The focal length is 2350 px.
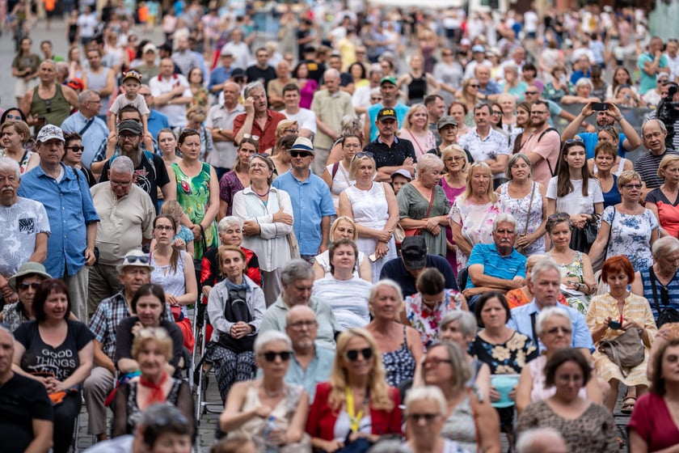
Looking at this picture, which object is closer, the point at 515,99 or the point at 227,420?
the point at 227,420

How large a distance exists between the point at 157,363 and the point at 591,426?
275 cm

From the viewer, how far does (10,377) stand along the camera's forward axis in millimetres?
14820

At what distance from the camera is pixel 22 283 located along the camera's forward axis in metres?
17.0

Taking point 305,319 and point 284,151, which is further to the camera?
point 284,151

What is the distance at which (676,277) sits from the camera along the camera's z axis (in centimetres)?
1897

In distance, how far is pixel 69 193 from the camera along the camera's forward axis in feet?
64.0

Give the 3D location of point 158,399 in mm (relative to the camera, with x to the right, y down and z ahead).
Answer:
(-1137, 1086, 14758)

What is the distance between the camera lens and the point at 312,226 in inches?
856

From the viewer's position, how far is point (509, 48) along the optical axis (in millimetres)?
54687

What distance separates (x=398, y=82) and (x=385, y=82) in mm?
7100

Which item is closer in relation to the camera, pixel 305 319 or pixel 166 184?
pixel 305 319

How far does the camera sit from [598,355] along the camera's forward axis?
59.8ft

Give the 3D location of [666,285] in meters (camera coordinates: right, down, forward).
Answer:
(2.64, 0.47, 18.94)

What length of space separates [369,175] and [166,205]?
2.35 metres

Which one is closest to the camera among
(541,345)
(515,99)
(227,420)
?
(227,420)

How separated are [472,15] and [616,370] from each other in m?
56.9

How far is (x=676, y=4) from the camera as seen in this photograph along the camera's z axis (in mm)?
62594

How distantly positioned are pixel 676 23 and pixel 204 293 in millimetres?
43203

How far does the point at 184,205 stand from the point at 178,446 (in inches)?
391

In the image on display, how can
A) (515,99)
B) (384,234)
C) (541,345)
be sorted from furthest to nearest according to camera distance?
(515,99) → (384,234) → (541,345)

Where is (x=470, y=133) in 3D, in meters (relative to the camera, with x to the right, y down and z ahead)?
(1.48, -1.06, 26.50)

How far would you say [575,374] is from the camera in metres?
14.3
